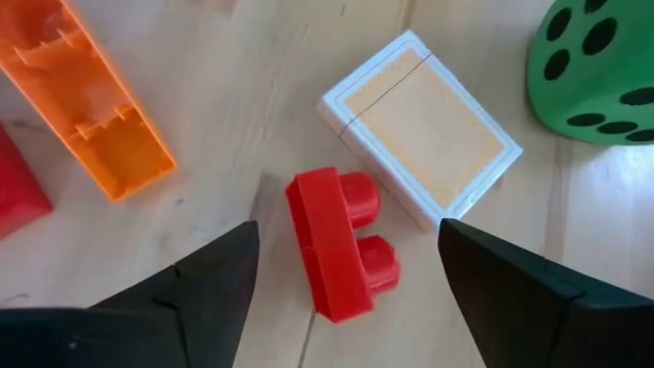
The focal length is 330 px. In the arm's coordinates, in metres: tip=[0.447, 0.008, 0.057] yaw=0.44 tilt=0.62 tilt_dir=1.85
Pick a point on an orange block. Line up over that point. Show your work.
Orange block: at (55, 65)
Where the gripper would land: (341, 245)
Error right in the picture: about -0.117 m
Error up in the picture: about 0.067 m
Picture right, in the arm's axes = (cos(yaw), sin(yaw)) = (cos(0.44), sin(0.44)) = (0.905, 0.426)
Picture up, in the arm's axes = (-sin(yaw), cos(yaw)) = (-0.426, 0.905)
Move = error right * picture right + error up * picture up = -0.117 * (0.905, 0.426) + 0.067 * (-0.426, 0.905) = (-0.134, 0.011) m
Target = tip + move = (0.447, 0.008) + (-0.134, 0.011) = (0.313, 0.019) m
Distance to move = sqrt((-0.134)^2 + 0.011^2) = 0.134 m
Lined up already (within 0.02 m)? 0.134 >= 0.02, so no
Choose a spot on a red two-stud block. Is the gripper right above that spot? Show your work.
Red two-stud block: at (351, 265)
Where the gripper would land: (341, 245)
Error right in the picture: about 0.004 m
Error up in the picture: about -0.008 m
Picture right, in the arm's axes = (cos(yaw), sin(yaw)) = (cos(0.44), sin(0.44)) = (0.905, 0.426)
Picture up, in the arm's axes = (-sin(yaw), cos(yaw)) = (-0.426, 0.905)
Move = error right * picture right + error up * picture up = 0.004 * (0.905, 0.426) + (-0.008) * (-0.426, 0.905) = (0.007, -0.006) m
Target = tip + move = (0.447, 0.008) + (0.007, -0.006) = (0.454, 0.002) m
Distance to move = sqrt(0.007^2 + (-0.006)^2) = 0.009 m
Lined up (within 0.02 m)? 0.009 < 0.02, so yes
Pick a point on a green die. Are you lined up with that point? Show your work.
Green die: at (591, 54)
Where the gripper would land: (341, 245)
Error right in the picture: about 0.120 m
Error up in the picture: about 0.091 m
Picture right, in the arm's axes = (cos(yaw), sin(yaw)) = (cos(0.44), sin(0.44)) = (0.905, 0.426)
Picture up, in the arm's axes = (-sin(yaw), cos(yaw)) = (-0.426, 0.905)
Move = error right * picture right + error up * picture up = 0.120 * (0.905, 0.426) + 0.091 * (-0.426, 0.905) = (0.070, 0.133) m
Target = tip + move = (0.447, 0.008) + (0.070, 0.133) = (0.517, 0.141) m
Distance to move = sqrt(0.070^2 + 0.133^2) = 0.150 m
Lined up (within 0.02 m)? 0.150 >= 0.02, so no
